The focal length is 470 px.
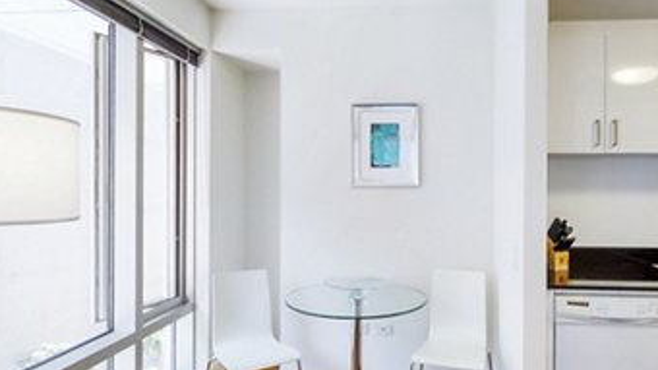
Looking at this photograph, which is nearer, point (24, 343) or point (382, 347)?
point (24, 343)

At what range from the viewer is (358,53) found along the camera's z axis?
3.03 meters

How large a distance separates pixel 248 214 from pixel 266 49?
4.19 feet

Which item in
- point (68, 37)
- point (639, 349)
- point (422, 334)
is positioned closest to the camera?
point (639, 349)

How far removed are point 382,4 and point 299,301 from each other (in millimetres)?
1868

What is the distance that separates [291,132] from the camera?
3.11 m

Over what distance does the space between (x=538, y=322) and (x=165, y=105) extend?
2.47 meters

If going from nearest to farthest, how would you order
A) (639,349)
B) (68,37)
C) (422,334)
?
(639,349) < (68,37) < (422,334)

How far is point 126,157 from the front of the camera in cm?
259

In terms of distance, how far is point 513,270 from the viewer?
2.26 meters

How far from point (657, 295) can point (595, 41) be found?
4.27 feet

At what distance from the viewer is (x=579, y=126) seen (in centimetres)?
233

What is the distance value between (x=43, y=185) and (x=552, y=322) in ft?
6.62

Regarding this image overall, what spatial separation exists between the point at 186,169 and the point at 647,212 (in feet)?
9.37

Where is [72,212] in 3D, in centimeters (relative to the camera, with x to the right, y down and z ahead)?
(-62, 7, 126)

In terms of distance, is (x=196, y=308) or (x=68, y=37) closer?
(x=68, y=37)

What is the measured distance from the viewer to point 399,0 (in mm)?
2868

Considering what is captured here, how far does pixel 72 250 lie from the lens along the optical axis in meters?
2.34

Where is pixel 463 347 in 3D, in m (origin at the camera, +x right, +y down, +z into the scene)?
(0.76, 0.91, 2.55)

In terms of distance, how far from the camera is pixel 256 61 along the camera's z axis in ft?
11.2

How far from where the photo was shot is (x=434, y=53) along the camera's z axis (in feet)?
9.62

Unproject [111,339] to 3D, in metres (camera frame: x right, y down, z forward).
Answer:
(-1.03, 0.75, 2.43)

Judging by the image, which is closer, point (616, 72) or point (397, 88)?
point (616, 72)
